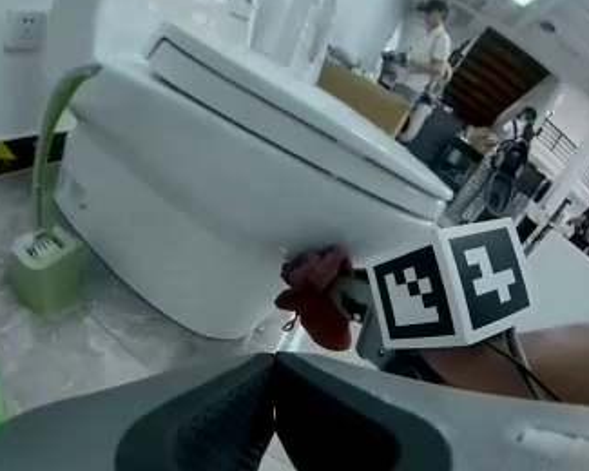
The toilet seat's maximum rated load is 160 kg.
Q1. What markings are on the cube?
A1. Its visible faces have black squares with blocky white patterns inside.

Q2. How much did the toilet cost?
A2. The photo doesn't show what the toilet cost, so I can't tell.

Q3. If I'm looking through this camera, how far away is the point at [225, 201] (centimeters)? Format: JSON
A3. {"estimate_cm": 29.2}

Q4. Guess how far the green brush holder at [44, 265] is from the lens. (Unit: centimeters) Format: JSON
A4. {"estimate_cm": 31.8}

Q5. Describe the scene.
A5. A white toilet with its lid down fills much of the view, with a green brush holder on the grey floor to its left. Near the toilet's base is something reddish and cloth-like, beside a cube with printed markers and part of an arm. A person and assorted equipment are visible in the background.

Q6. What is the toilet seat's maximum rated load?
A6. 160 kg

Q7. which one is more distant point [379, 4] or point [42, 223]
Format: JSON
A7. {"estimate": "point [379, 4]"}

